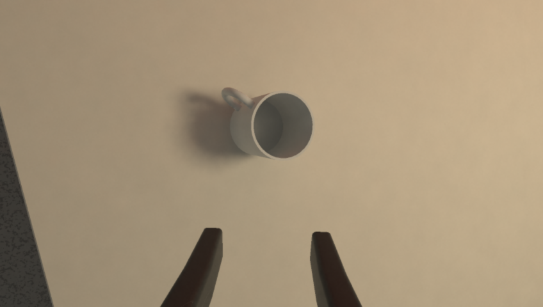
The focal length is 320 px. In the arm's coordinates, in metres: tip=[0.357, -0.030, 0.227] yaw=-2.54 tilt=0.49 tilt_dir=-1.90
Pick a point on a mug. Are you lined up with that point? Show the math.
Mug: at (272, 123)
Going straight down, the gripper lands at: (182, 169)
Error right in the picture ≈ 0.130 m
Error up in the picture ≈ 0.067 m
Picture right, in the arm's axes = (cos(yaw), sin(yaw)) = (cos(-2.54), sin(-2.54)) = (-0.824, -0.566)
Picture up, in the arm's axes = (-sin(yaw), cos(yaw)) = (0.566, -0.824)
Move = error right × picture right + error up × picture up = 0.130 × (-0.824, -0.566) + 0.067 × (0.566, -0.824) = (-0.069, -0.129) m
Goal = tip + move = (0.357, -0.030) + (-0.069, -0.129) = (0.288, -0.159) m
Length of the move = √((-0.069)² + (-0.129)²) = 0.146 m
Lined up (within 0.02 m)? 0.146 ≥ 0.02, so no
